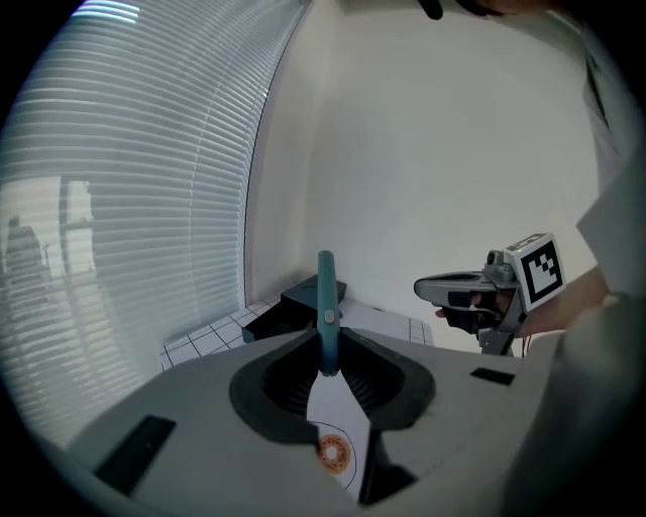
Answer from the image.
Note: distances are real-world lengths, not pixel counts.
Judging from the image, how far is pixel x=234, y=289 from pixel x=199, y=344?
Answer:
about 20.5 centimetres
How far away does the point @ x=326, y=296 sit from the point where this was shot?
Answer:
about 11.7 centimetres
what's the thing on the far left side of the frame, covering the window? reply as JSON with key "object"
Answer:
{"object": "window blinds"}
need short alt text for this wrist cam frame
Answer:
Gripper holding a teal object near a white wall
Q: distance between the point @ x=326, y=296 and pixel x=287, y=228?
Answer:
about 52.0 centimetres
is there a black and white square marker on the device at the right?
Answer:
Yes, the device at the right has a black and white square marker on it.
In this photo, does pixel x=258, y=196 lie less than 20 centimetres from the point the shot was taken from?
Answer:
no
